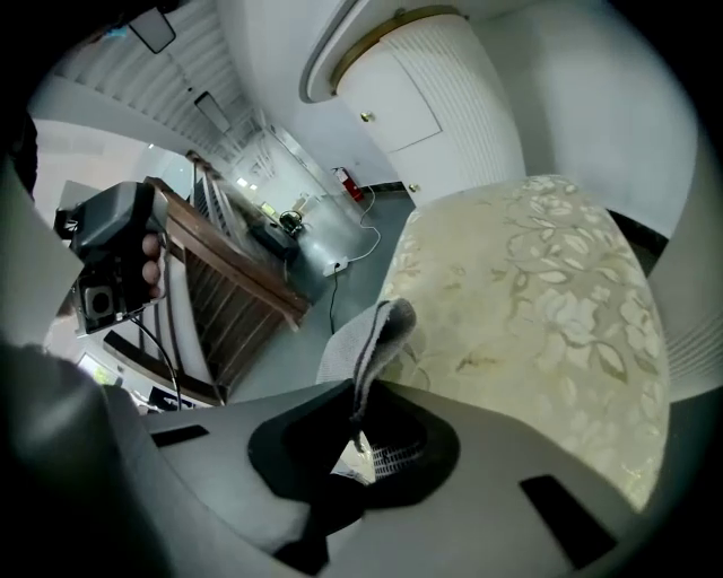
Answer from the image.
What's the straight distance from the wooden slatted rack at 244,299 over to pixel 249,239?
0.66 meters
distance camera the wooden slatted rack at 244,299
1.30 meters
Can you tell how far pixel 398,227 is from the camera?
1.12 meters
is pixel 327,183 closer than 4 meters to the camera
True or false?
true
Using depth, how far is pixel 398,227 from pixel 327,183?
2.45 meters
